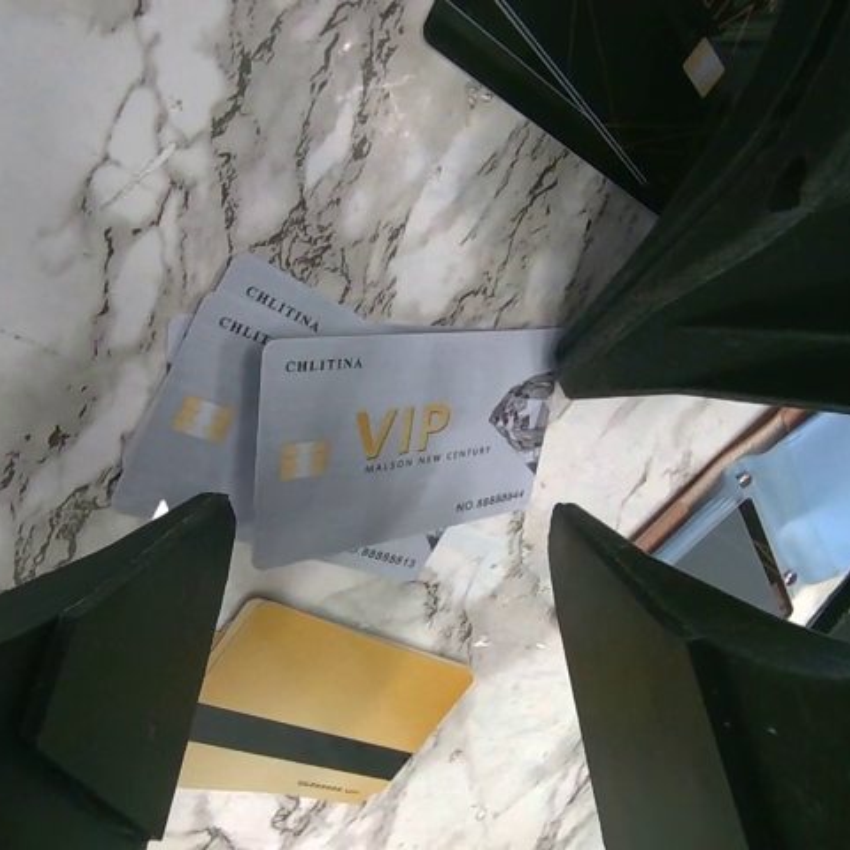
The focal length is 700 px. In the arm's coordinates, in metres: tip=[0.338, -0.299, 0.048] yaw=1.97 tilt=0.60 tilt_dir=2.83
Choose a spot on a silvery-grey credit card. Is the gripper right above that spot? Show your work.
Silvery-grey credit card: pixel (399, 434)
Where the gripper would land: (346, 471)
Gap right in the image ≈ 0.014 m
Gap up in the image ≈ 0.007 m
Image right, in the arm's axes = (cos(yaw), sin(yaw)) = (cos(1.97), sin(1.97)) = (-0.389, 0.921)
Image up, in the arm's axes = (-sin(yaw), cos(yaw)) = (-0.921, -0.389)
Move = gap right * image right + gap up * image up = 0.014 * (-0.389, 0.921) + 0.007 * (-0.921, -0.389) = (-0.012, 0.010) m
New position = tip + move = (0.338, -0.299) + (-0.012, 0.010) = (0.326, -0.289) m
Length of the move = sqrt((-0.012)^2 + 0.010^2) = 0.016 m
Lined up (within 0.02 m)? 0.016 < 0.02, so yes
